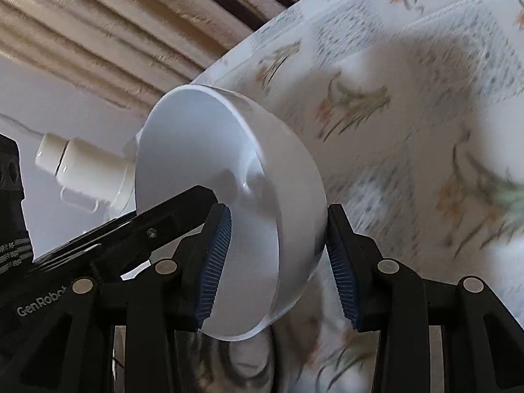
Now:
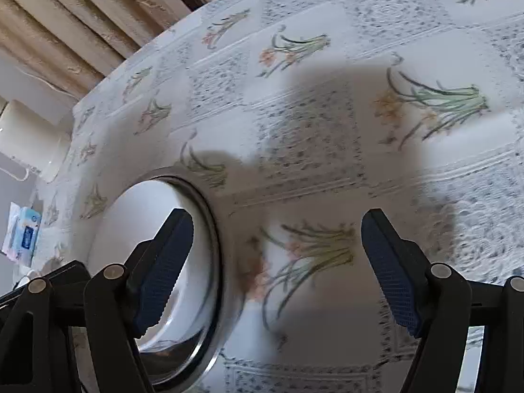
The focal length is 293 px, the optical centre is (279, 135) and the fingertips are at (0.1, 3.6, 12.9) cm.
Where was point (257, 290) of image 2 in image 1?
[313, 365]
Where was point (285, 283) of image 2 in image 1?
[337, 363]
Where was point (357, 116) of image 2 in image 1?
[417, 207]
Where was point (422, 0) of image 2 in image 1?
[492, 42]
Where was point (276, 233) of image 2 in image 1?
[332, 318]
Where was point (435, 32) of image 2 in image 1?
[507, 96]
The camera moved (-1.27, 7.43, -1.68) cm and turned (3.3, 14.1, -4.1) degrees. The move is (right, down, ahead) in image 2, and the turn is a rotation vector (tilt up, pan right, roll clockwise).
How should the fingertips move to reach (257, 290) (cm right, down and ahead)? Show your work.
Same point in image 1: (313, 365)
Lens distortion: too large to triangulate
Depth by eye ≈ 16.7 cm
Right of the camera ≈ -1.4 cm
Down from the camera ≈ 9.9 cm
From the fingertips = (right, down, depth) - fingertips = (-1.4, 9.9, 16.7) - (0.1, 3.6, 12.9) = (-1.5, 6.3, 3.8) cm
Would the fingertips close on that exact spot? no
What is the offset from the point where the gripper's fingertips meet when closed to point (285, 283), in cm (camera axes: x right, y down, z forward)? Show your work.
Same point in image 1: (337, 363)
Lens distortion: too large to triangulate
Depth by eye ≈ 16.2 cm
Right of the camera ≈ 0.3 cm
Down from the camera ≈ 9.0 cm
From the fingertips = (right, down, depth) - fingertips = (0.3, 9.0, 16.2) - (0.1, 3.6, 12.9) = (0.2, 5.4, 3.3) cm
Would the fingertips close on that exact spot? no
